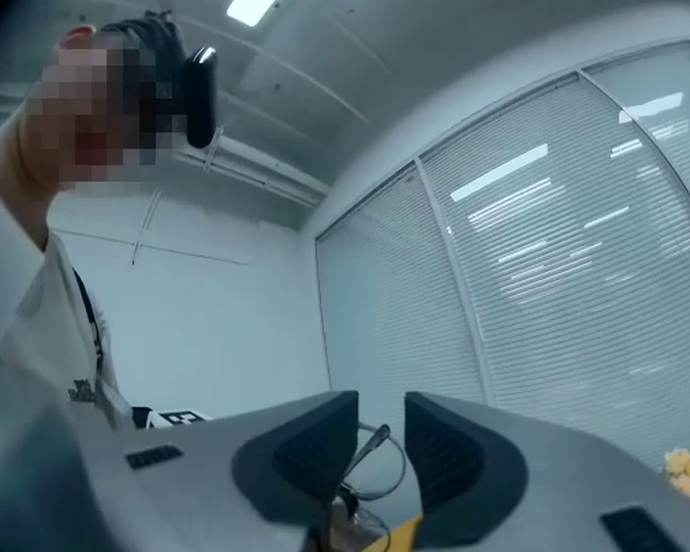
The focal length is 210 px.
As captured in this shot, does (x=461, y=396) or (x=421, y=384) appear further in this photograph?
(x=421, y=384)

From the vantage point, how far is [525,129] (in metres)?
0.634

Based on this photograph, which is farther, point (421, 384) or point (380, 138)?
point (380, 138)

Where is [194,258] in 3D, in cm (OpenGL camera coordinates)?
(-112.9, 13.9, -142.3)

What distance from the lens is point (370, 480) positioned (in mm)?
965

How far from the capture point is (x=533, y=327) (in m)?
0.553

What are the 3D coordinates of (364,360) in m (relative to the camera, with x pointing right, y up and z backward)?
(0.106, -0.505, -1.176)

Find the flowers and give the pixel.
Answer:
(686, 465)

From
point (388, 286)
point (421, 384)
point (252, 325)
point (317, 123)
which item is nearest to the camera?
point (421, 384)

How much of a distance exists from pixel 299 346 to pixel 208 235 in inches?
45.43

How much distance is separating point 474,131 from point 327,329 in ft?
5.138

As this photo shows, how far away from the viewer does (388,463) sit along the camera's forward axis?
90.0cm

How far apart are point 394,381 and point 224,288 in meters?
1.339

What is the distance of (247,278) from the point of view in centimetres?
161.8

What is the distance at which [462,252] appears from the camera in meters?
0.828

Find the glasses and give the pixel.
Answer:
[366, 473]

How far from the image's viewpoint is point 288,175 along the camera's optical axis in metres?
1.585

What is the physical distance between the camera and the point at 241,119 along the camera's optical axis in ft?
5.797

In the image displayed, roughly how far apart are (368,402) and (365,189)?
140.5cm
